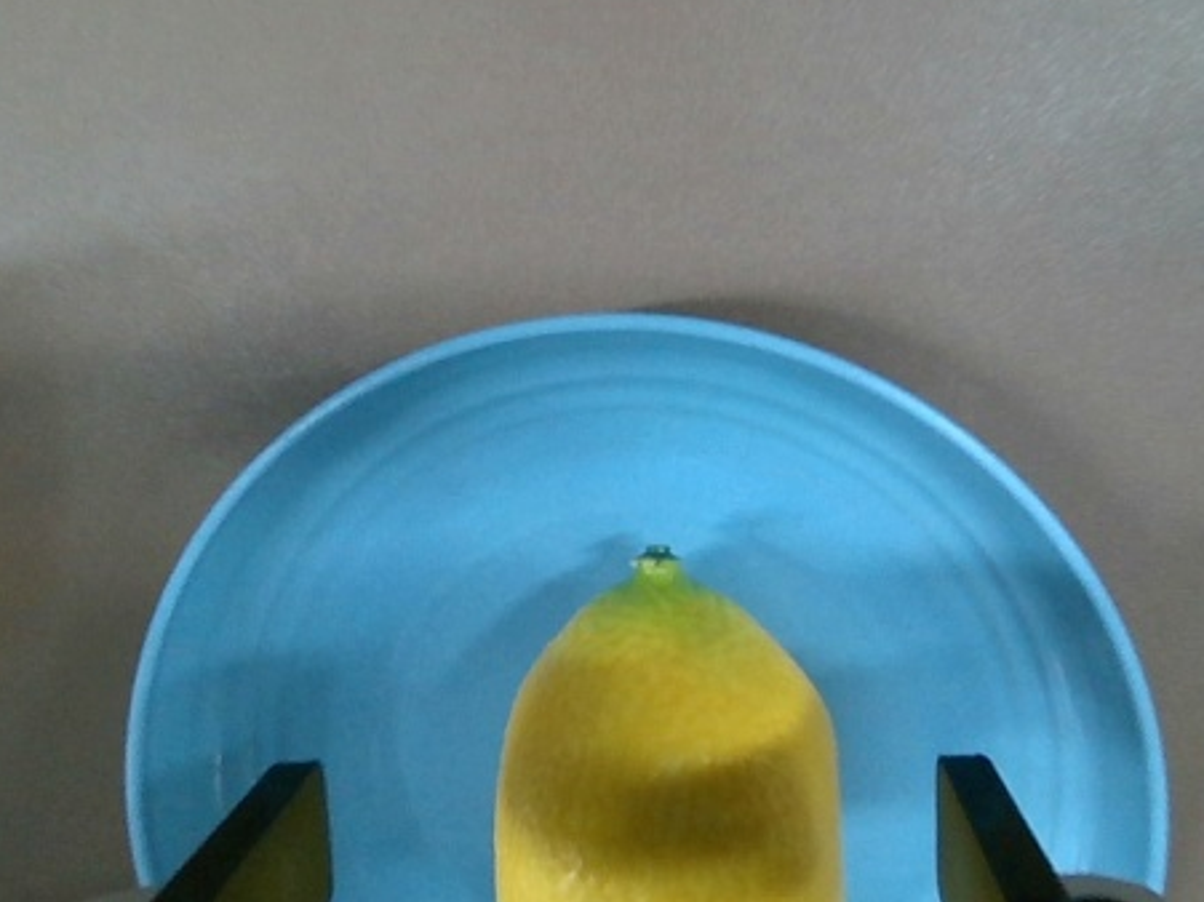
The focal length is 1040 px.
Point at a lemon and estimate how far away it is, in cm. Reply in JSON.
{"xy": [671, 879], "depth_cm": 15.8}
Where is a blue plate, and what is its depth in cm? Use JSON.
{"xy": [356, 617], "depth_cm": 21.0}
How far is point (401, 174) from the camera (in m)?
0.21
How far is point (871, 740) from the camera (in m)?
0.21
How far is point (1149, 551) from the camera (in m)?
0.21
